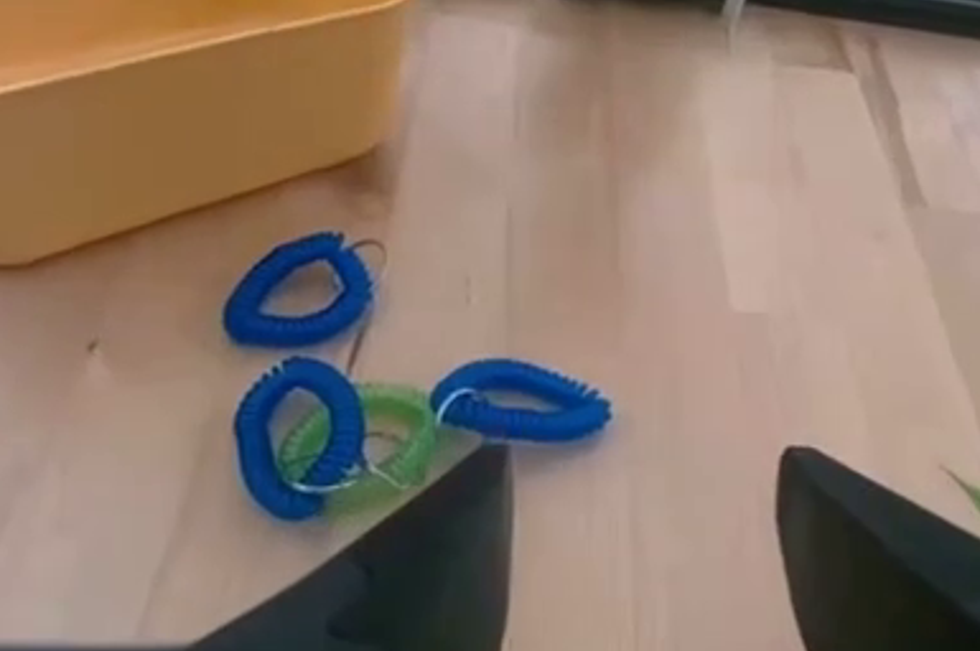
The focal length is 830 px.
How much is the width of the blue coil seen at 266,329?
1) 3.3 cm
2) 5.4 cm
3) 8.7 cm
2)
